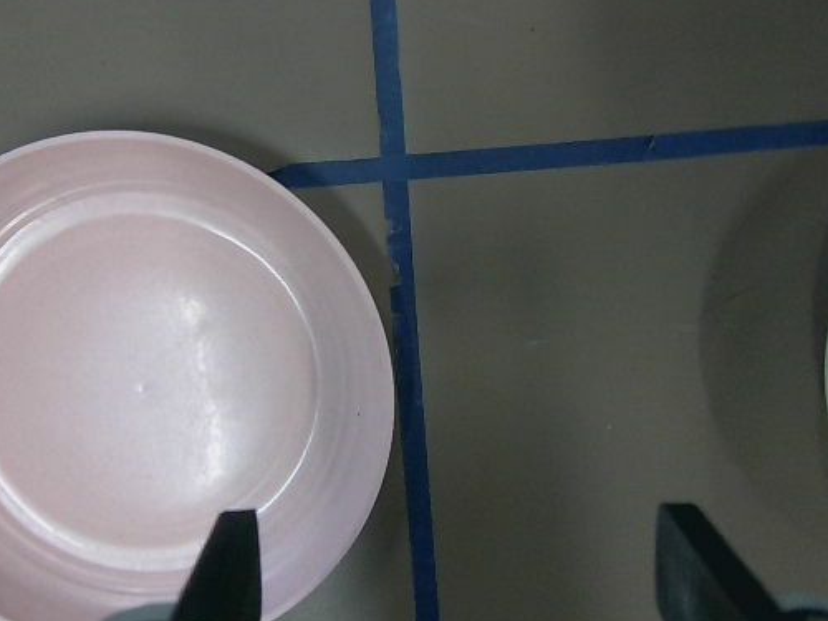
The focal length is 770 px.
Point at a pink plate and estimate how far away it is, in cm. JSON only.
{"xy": [123, 343], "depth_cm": 30.8}
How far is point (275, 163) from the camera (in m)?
0.30
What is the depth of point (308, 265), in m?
0.30
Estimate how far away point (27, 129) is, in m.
0.30
